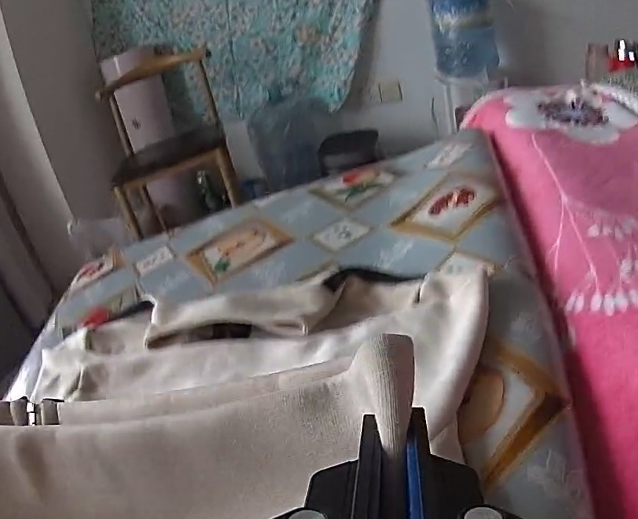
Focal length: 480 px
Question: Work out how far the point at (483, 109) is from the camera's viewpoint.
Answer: I'd estimate 0.802m.

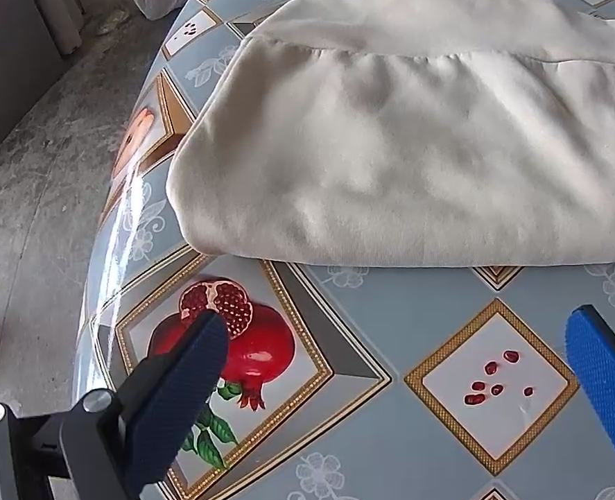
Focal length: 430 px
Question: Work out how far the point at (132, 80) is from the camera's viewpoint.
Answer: I'd estimate 1.110m.

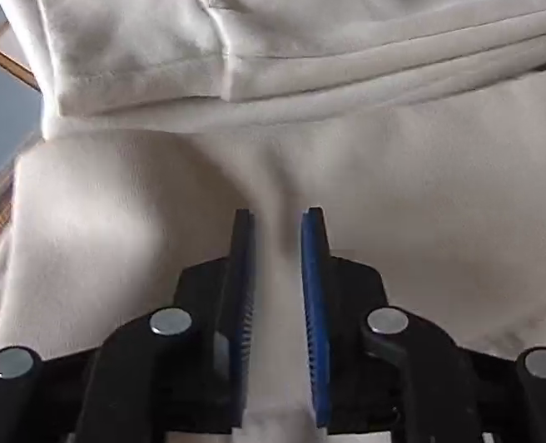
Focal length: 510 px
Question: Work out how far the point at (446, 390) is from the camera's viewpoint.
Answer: I'd estimate 0.068m.

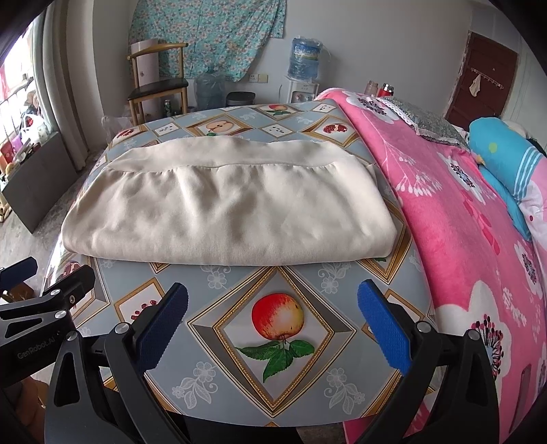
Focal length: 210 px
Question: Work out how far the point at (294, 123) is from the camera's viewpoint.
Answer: I'd estimate 0.515m.

